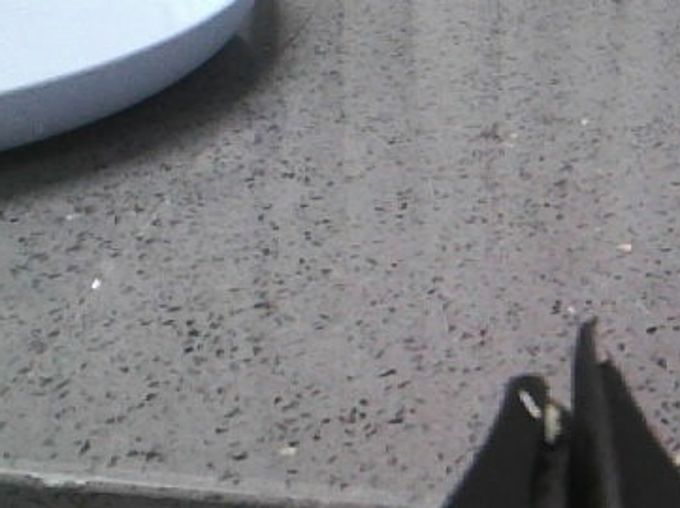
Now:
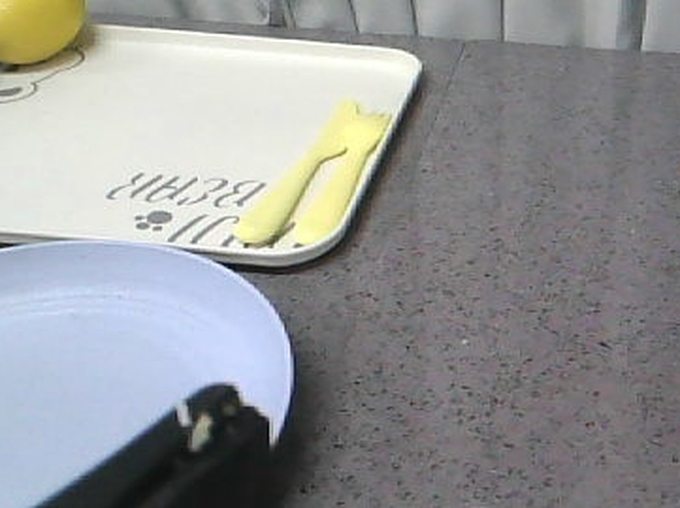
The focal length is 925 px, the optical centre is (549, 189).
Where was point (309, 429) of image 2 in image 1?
[287, 41]
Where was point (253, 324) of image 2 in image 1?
out of view
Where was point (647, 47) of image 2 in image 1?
out of view
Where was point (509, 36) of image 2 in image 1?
out of view
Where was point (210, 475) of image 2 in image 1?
on the gripper
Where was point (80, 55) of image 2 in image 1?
out of view
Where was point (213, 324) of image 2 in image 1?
out of view
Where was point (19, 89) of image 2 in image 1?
out of view
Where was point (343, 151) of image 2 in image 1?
out of view
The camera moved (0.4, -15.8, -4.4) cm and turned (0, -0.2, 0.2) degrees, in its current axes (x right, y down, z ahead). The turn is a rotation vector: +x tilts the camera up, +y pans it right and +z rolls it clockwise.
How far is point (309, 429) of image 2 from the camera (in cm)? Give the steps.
In image 1: (287, 41)
Lens distortion: small
With the camera's turn undone = (287, 41) rotated by (0, 0.2, -0.2) degrees = (290, 42)
Shift in y = 42 - 429 = -387 px
Pixels from centre = 42 - 189 = -147 px
Depth = (focal length · move down - pixels from centre · move ahead) / shift = (925 · (-15.8) - (-147) · (-4.4)) / (-387) = (-14615 - 646.8) / (-387) = -15261.8 / (-387) = 39.4 cm
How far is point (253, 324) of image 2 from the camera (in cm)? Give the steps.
In image 1: out of view, so can't triangulate
Estimated depth ≈ 41.6 cm
